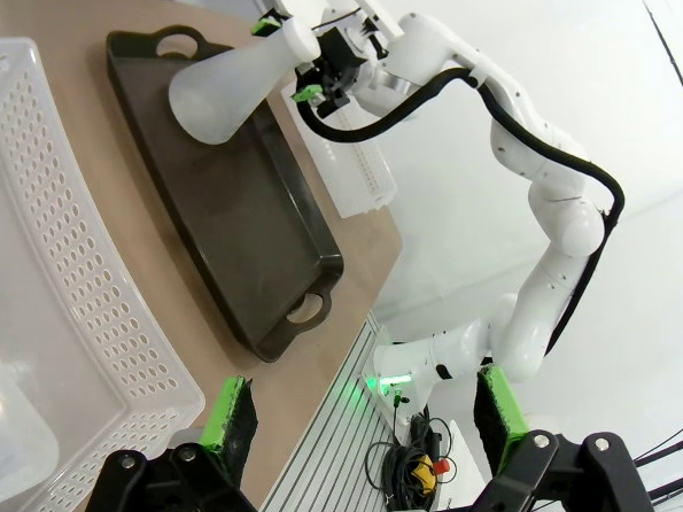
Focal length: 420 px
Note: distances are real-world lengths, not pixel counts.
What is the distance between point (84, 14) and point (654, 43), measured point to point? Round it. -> 175 centimeters
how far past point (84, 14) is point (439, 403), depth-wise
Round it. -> 138 centimeters
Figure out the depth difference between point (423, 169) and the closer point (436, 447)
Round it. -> 50 centimeters
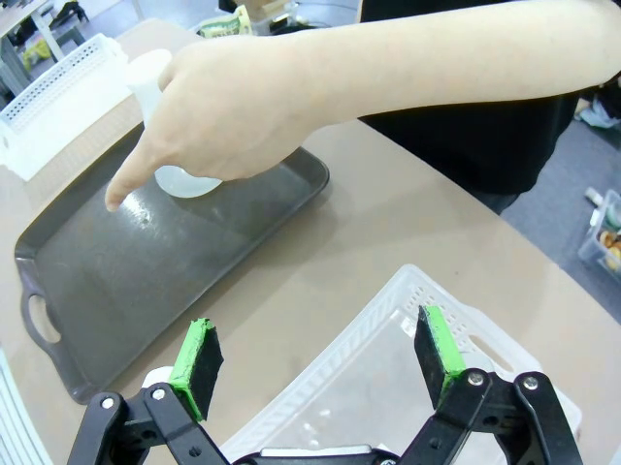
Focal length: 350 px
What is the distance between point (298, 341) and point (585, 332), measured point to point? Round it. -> 32 centimeters
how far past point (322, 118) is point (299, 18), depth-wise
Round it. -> 176 centimeters
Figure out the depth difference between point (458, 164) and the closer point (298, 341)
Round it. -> 13 centimeters
